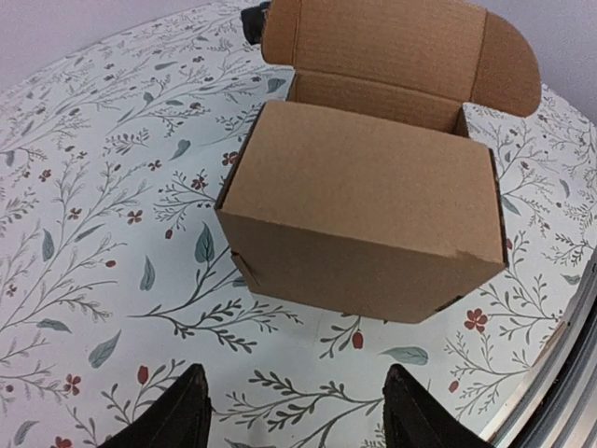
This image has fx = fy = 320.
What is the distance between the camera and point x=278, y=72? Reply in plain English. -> The depth of point x=278, y=72 is 34.6cm.
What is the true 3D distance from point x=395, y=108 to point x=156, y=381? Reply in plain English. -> distance from point x=395, y=108 to point x=156, y=381 is roughly 21.3cm
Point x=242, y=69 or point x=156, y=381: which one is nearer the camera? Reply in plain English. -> Between point x=242, y=69 and point x=156, y=381, the one more in the foreground is point x=156, y=381.
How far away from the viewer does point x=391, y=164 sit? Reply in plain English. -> The depth of point x=391, y=164 is 11.7cm.
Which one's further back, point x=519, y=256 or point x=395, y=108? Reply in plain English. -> Between point x=519, y=256 and point x=395, y=108, the more distant from the lens is point x=519, y=256.
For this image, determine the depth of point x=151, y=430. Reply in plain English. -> The camera sees point x=151, y=430 at a depth of 5.6cm.
